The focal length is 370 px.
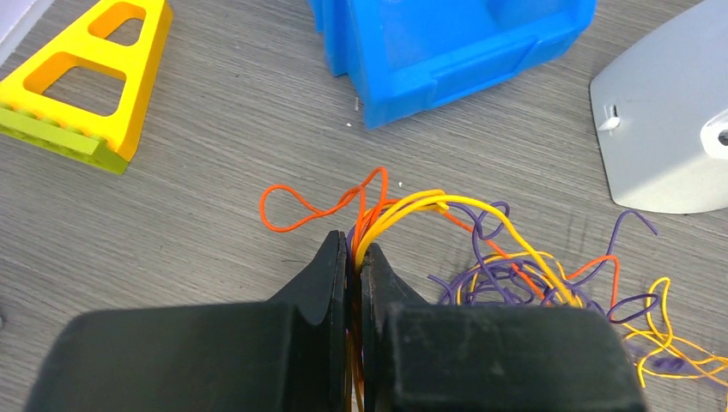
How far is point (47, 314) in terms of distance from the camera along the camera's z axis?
0.214 m

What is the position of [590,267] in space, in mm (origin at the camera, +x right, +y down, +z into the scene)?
(147, 39, 239)

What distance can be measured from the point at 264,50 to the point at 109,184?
142 millimetres

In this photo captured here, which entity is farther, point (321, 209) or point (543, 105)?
point (543, 105)

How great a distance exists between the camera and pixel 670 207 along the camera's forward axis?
9.59 inches

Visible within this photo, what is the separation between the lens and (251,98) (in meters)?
0.263

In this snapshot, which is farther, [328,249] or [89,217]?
[89,217]

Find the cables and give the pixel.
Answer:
(429,202)

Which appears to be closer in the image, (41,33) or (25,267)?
(25,267)

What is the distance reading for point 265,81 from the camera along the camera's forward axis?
26.8 cm

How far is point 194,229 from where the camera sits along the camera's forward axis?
23.3 cm

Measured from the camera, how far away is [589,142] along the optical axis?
266 millimetres

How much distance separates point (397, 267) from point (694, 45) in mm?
207

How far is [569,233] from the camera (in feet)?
0.804

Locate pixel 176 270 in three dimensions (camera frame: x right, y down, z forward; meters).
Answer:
(-0.114, 0.039, 0.225)

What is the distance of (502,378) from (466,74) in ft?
0.726

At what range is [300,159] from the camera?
251 millimetres

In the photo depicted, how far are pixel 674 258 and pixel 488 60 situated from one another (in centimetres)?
18.0
